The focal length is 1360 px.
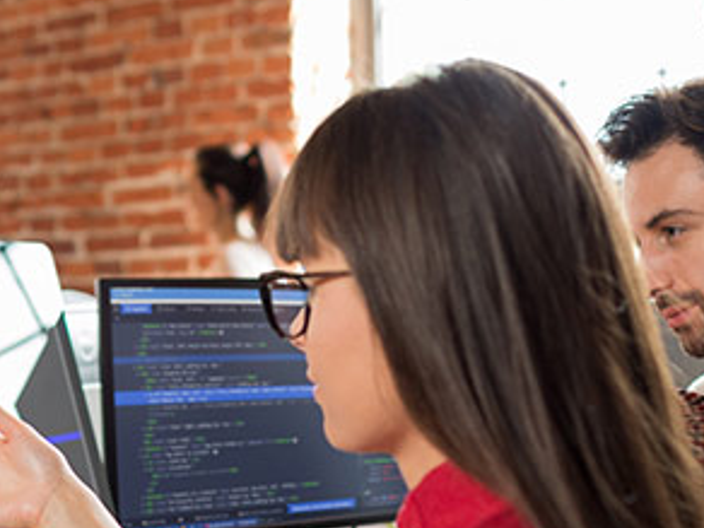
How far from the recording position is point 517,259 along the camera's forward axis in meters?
0.82

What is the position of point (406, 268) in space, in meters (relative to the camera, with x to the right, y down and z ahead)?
(0.03, 0.00, 0.83)

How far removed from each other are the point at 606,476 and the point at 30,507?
0.53 m

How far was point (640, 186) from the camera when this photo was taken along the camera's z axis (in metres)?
1.80

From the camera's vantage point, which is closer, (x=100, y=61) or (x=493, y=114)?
(x=493, y=114)

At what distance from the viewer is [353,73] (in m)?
4.49

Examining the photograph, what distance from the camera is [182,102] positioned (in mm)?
4469

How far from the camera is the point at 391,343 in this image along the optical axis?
0.85 meters

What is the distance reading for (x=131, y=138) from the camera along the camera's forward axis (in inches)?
181

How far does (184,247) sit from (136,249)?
0.20 metres

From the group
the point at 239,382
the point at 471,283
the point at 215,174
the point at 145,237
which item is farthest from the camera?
the point at 145,237

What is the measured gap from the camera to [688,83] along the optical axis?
183 cm

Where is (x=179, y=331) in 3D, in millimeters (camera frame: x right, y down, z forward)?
(-208, 81, 1660)

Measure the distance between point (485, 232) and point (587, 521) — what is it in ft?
0.59

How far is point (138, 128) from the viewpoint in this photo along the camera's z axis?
4.59 metres

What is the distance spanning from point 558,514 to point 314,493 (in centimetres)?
97

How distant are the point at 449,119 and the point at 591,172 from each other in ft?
0.33

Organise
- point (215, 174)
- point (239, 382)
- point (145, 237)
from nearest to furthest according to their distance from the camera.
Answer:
point (239, 382)
point (215, 174)
point (145, 237)

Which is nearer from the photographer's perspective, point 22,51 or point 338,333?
point 338,333

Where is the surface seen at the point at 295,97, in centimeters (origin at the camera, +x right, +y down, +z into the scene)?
(-18, -52, 425)

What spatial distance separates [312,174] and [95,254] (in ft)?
12.8

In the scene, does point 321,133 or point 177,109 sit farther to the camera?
point 177,109

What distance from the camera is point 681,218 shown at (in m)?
1.78
